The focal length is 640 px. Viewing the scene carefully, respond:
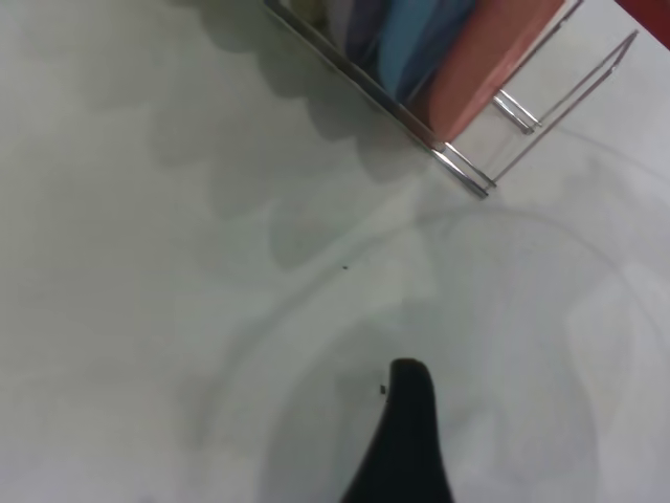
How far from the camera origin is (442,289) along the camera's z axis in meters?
0.344

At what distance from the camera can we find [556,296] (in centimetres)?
37.9

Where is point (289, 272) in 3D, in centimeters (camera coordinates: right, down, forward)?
(-2.5, 0.7, 30.8)

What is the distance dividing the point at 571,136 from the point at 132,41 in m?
0.301

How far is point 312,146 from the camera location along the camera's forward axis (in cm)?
35.2

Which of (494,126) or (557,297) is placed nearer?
(557,297)

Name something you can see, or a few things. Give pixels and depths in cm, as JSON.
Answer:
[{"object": "pink plate", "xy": [492, 51], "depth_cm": 28.0}]

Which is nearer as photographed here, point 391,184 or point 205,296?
point 205,296

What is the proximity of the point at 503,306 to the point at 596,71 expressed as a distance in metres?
0.261

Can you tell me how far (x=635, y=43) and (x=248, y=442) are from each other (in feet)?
1.657

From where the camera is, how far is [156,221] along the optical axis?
0.953ft

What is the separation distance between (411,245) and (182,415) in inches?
6.06

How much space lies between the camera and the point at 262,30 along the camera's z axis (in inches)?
14.79

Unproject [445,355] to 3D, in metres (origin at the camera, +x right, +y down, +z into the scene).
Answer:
(0.052, 0.049, 0.325)

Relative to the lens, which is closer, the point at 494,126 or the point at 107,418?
the point at 107,418

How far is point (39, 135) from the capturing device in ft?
0.933

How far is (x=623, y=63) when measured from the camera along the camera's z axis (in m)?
0.545

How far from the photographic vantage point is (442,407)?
0.311 m
